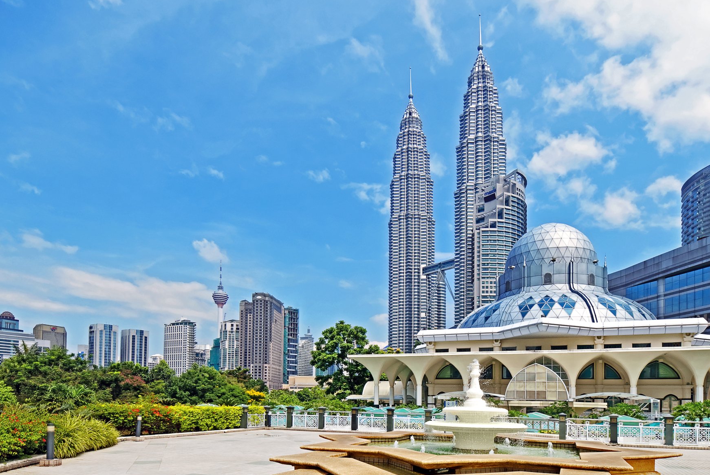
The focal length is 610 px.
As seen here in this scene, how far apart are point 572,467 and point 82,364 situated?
46.7 m

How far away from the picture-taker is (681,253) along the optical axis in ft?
233

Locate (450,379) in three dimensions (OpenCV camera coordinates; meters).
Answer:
(8.34, 12.42, 52.99)

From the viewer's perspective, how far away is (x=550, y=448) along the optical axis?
15118 millimetres

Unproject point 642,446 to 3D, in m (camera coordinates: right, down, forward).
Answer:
(10.12, 7.37, 21.15)

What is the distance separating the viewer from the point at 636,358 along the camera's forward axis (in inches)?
1623

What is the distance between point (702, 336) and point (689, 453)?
2902cm

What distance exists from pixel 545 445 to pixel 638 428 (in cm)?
784

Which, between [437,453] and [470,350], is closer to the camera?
[437,453]

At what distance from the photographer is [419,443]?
17.5m

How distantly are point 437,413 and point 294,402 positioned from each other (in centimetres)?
1644

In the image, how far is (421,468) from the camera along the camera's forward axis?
1119 cm

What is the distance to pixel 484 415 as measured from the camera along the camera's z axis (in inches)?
596

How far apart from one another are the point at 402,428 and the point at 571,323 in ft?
74.7

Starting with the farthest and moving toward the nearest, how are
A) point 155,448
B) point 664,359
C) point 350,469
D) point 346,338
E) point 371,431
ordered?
point 346,338 > point 664,359 > point 371,431 > point 155,448 > point 350,469

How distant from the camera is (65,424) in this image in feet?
55.5

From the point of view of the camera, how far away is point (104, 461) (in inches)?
615

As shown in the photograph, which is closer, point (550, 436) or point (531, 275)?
point (550, 436)

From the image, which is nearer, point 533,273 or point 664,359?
point 664,359

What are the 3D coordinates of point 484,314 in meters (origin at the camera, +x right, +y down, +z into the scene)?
(11.53, 6.87, 53.76)

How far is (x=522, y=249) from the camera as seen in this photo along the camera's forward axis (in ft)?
193

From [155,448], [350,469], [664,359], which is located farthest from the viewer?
[664,359]

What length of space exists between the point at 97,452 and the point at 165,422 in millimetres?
6246
